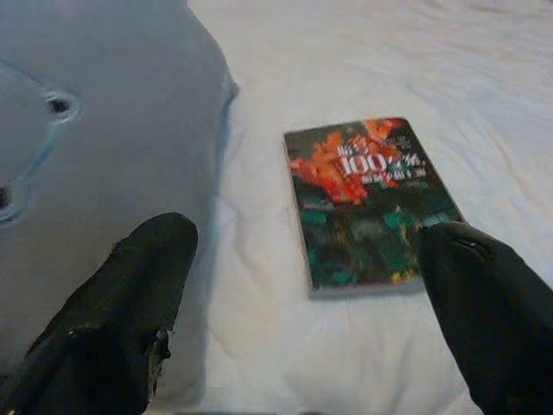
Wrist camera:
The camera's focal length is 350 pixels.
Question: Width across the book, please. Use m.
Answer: I'd put it at 0.141 m.

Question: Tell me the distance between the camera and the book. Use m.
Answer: Maybe 0.328 m.

